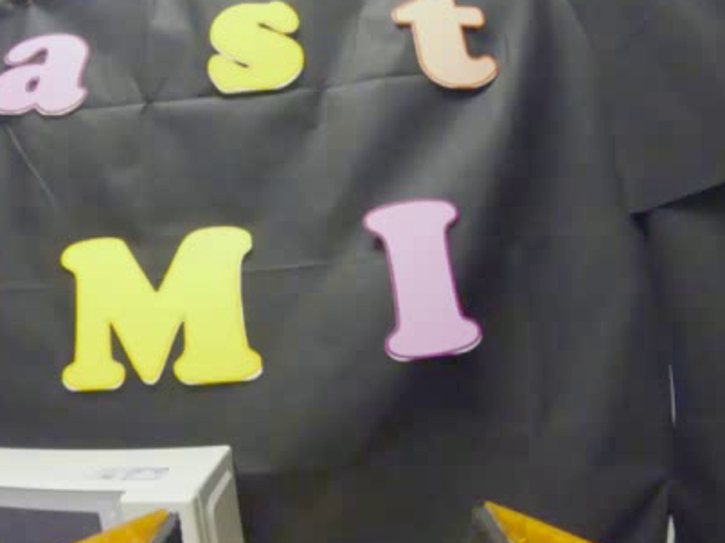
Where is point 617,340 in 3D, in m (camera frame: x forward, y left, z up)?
(0.991, -0.462, -0.127)

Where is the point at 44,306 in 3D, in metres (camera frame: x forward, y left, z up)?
(0.940, 0.558, -0.058)

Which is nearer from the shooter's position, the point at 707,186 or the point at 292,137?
the point at 707,186

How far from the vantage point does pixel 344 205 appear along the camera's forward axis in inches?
39.94

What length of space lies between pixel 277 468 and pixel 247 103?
28.95 inches

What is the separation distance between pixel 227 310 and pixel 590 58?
916 millimetres

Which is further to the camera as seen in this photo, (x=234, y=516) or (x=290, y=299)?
(x=290, y=299)

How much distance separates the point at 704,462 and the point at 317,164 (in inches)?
35.85

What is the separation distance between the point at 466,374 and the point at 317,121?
570mm

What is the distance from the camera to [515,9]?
111.8 cm

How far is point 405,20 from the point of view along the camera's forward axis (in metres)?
1.098

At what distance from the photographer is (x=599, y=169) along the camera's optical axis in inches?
41.59

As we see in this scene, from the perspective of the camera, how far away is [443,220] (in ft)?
3.315

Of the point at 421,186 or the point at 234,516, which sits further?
the point at 421,186

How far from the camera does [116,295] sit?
960 mm

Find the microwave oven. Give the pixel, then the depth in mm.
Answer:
(78, 520), 516 mm

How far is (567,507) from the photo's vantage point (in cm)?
92.4

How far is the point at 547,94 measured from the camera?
1.083 metres
